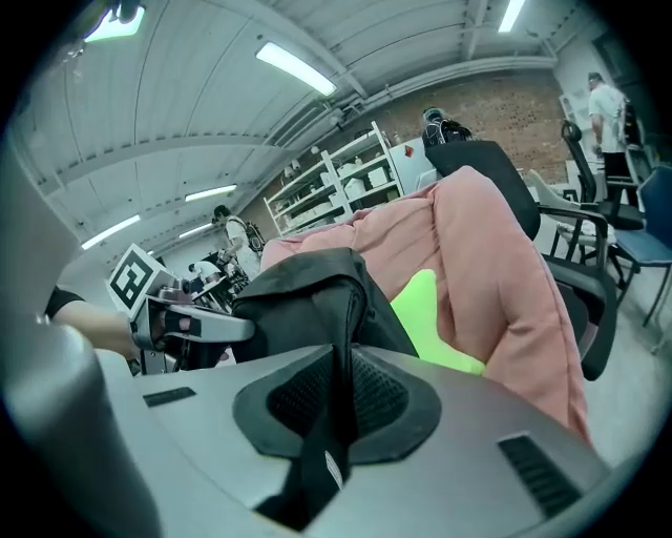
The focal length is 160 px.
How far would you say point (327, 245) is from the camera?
0.420 m

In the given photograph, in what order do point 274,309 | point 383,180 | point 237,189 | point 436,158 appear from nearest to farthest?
point 274,309
point 436,158
point 383,180
point 237,189

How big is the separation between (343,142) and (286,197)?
184.6 centimetres

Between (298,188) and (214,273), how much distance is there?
2.517 m

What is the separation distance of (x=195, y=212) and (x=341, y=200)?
4.654 meters

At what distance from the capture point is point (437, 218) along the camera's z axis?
0.315 meters

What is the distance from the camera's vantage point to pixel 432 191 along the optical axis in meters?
0.327

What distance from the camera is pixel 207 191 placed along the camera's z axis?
272.9cm

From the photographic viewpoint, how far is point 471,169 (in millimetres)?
254

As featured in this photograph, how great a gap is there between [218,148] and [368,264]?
11.824 feet

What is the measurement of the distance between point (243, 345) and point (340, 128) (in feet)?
11.719

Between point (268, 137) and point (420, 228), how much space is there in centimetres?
371.2

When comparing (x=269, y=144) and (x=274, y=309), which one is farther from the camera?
(x=269, y=144)

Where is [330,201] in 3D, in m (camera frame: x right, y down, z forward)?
(-0.151, -1.385, 3.104)

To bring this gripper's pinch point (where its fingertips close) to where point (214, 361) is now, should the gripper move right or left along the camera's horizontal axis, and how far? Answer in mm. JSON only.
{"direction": "left", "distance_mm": 146}

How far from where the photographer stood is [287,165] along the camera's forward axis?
11.236 feet

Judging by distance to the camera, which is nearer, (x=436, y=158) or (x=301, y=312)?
(x=301, y=312)

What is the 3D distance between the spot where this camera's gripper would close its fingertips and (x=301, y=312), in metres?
0.050

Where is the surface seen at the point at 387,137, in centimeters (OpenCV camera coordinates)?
(94.2, -245.7, 238.3)

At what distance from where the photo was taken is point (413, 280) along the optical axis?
0.920ft

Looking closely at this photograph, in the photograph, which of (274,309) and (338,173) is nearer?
(274,309)

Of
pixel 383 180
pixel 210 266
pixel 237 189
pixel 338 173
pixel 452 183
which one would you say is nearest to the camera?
pixel 452 183

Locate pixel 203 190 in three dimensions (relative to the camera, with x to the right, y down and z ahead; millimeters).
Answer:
(-2973, -1724, 2666)

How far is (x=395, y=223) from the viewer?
34.5 cm

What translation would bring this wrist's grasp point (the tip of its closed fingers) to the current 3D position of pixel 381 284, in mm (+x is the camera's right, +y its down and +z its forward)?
(109, -17, 251)

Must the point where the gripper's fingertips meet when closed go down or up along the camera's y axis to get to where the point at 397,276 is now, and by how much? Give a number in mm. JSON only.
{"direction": "up", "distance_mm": 34}

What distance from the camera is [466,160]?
39.3cm
